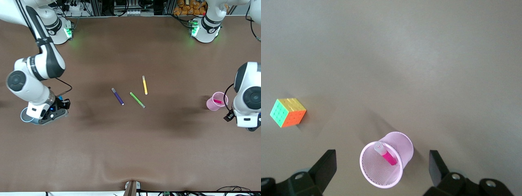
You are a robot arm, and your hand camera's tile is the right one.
1. What is the separation between the fingertips and the colour cube at column 288, row 112? Answer in centimeters. Roughly is fine.
39cm
2. Ignoring left-right and up-down, how far ahead of the fingers along the gripper's pointing direction is the pink marker at column 386, row 153? Answer in centimeters. Roughly is fine.
14cm
3. Hey, is the hand aimed at the pink marker at column 386, row 153 to within about 2cm?
no
